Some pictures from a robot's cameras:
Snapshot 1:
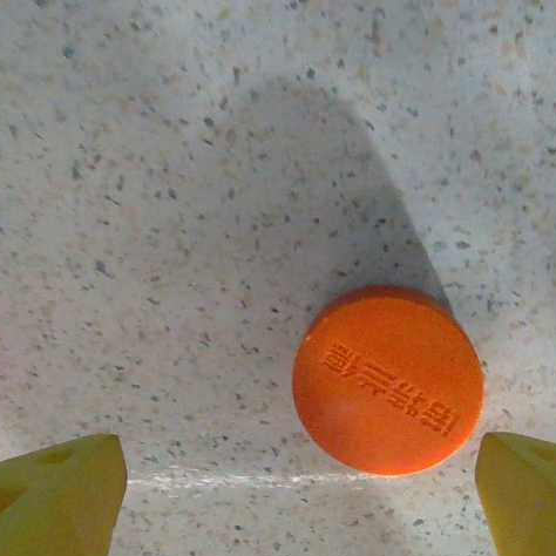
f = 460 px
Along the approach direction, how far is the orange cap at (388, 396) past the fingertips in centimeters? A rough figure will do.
Approx. 3cm.

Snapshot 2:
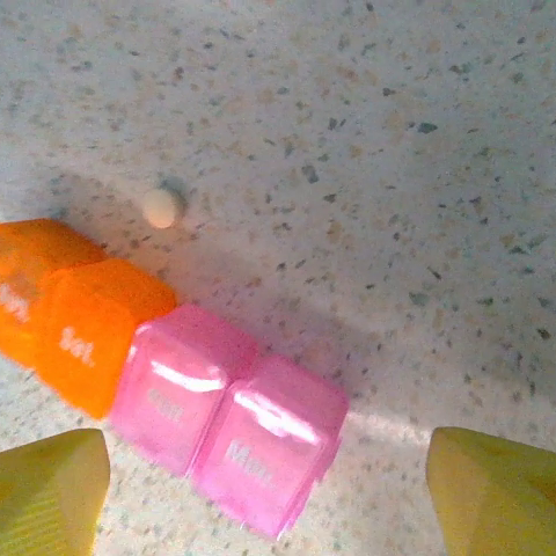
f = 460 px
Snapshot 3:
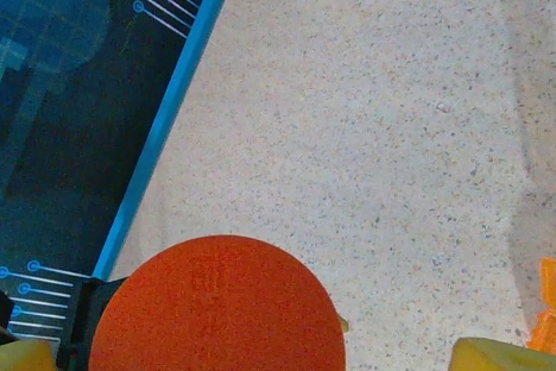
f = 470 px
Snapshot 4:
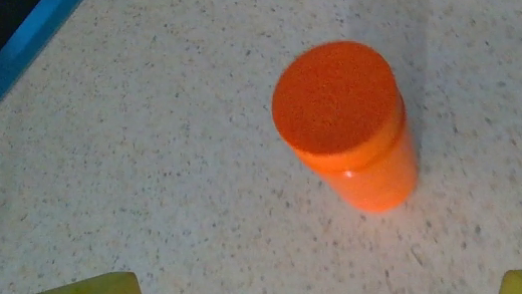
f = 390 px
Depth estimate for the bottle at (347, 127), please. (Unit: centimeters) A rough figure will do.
Approx. 15cm.

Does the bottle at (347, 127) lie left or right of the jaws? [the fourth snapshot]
Right.

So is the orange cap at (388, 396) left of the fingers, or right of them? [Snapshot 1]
Right.

